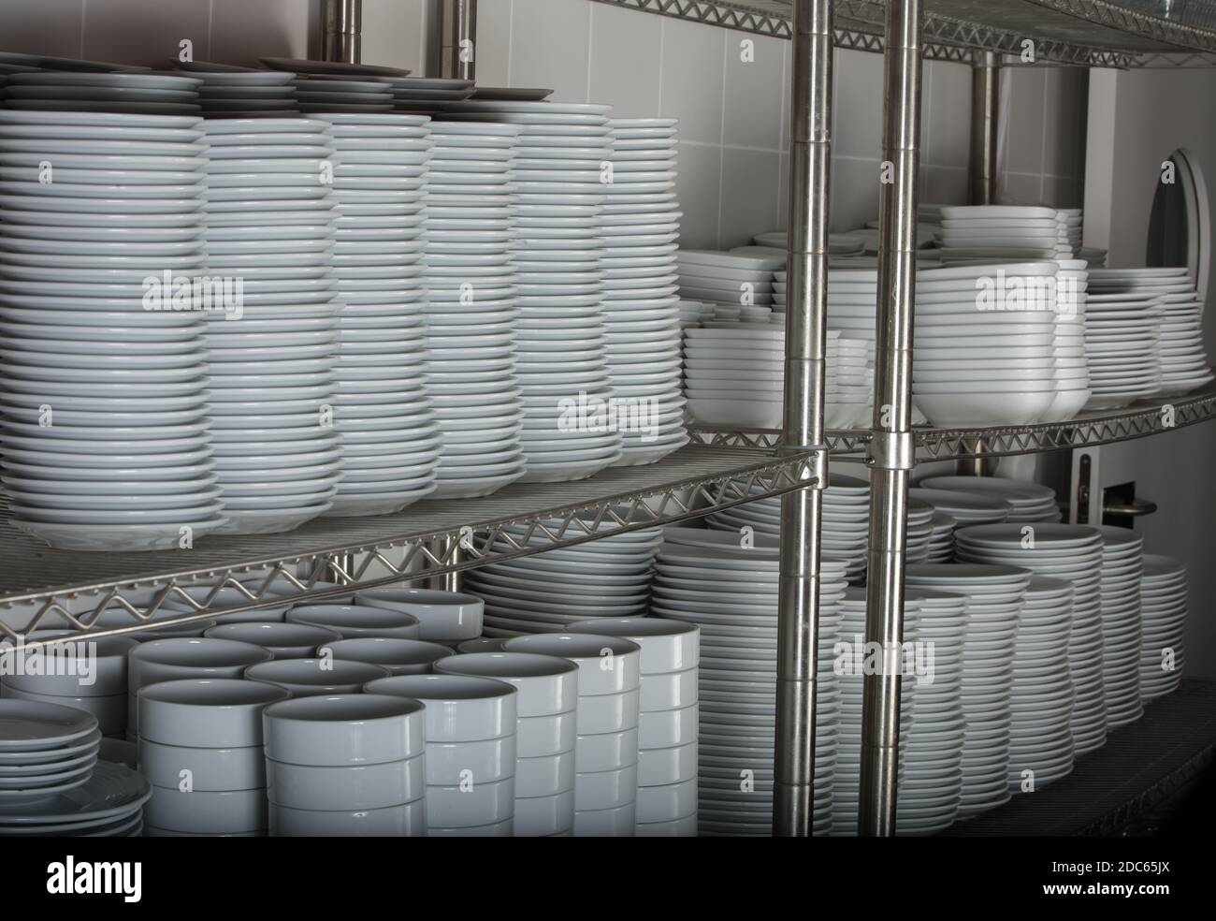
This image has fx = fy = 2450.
What's the real length of the rimmed plate stack at column 272, row 319, longest dimension? A rough figure will do. About 1 ft
Between the stack of white cup at column 663, row 719 and the rimmed plate stack at column 272, row 319, what's closest to the camera? The rimmed plate stack
How far is the rimmed plate stack at column 272, row 319 located from the white ceramic bowl at column 344, row 730? A rough figure will do. About 1 ft
